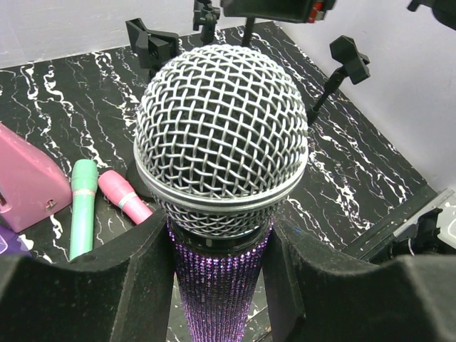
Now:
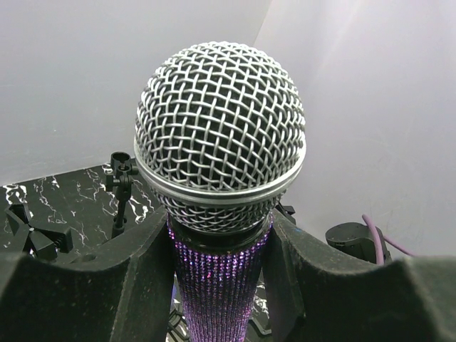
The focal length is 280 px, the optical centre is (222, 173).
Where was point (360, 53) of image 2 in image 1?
out of view
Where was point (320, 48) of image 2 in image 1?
out of view
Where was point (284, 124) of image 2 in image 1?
moved
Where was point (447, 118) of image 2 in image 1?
out of view
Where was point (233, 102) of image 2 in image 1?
moved
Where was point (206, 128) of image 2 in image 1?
moved
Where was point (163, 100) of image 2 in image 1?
moved
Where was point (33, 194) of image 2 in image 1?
[117, 60]
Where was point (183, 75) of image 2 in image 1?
moved
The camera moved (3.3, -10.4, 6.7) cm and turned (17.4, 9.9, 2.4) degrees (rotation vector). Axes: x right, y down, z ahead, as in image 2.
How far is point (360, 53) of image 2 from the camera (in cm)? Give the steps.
In image 1: out of view, so can't triangulate
Estimated depth ≈ 60.7 cm
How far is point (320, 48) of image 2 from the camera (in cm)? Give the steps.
In image 1: out of view, so can't triangulate
Estimated depth ≈ 67.4 cm
